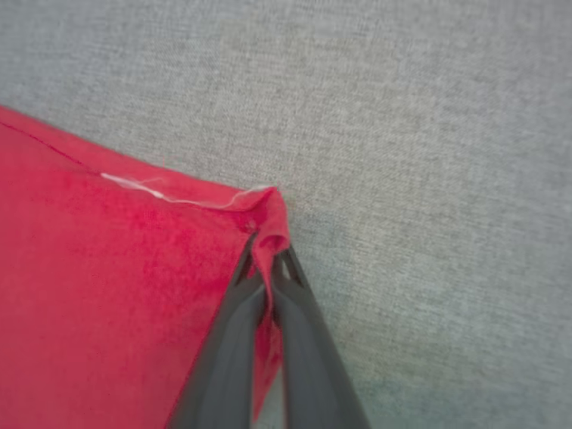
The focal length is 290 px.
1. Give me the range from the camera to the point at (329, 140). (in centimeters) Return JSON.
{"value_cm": 11.0}
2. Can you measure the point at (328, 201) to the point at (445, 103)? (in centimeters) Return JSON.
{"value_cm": 5.4}
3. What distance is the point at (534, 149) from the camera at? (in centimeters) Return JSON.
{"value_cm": 10.6}
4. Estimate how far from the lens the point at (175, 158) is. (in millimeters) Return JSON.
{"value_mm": 112}
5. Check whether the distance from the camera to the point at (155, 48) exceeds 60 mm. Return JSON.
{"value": true}
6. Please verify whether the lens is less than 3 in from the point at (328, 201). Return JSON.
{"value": false}
